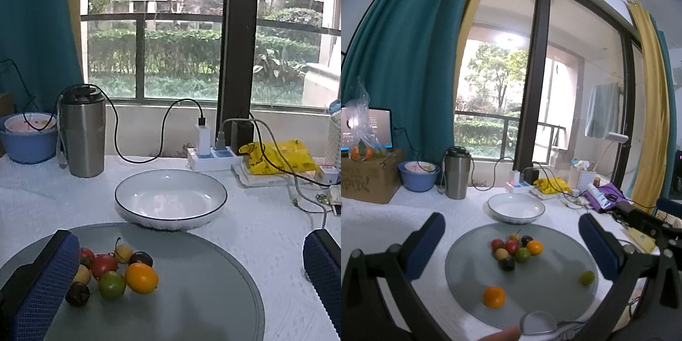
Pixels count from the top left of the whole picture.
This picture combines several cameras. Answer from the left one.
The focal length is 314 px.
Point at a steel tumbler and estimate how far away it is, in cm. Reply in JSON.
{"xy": [83, 133], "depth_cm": 55.6}
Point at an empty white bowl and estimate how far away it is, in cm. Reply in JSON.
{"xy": [171, 200], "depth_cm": 51.6}
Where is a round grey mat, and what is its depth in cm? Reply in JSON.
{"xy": [156, 332], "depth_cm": 26.9}
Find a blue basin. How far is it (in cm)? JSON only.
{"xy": [29, 138], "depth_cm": 57.1}
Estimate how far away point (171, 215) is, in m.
0.472
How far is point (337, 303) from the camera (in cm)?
7.9
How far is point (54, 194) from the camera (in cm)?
51.6
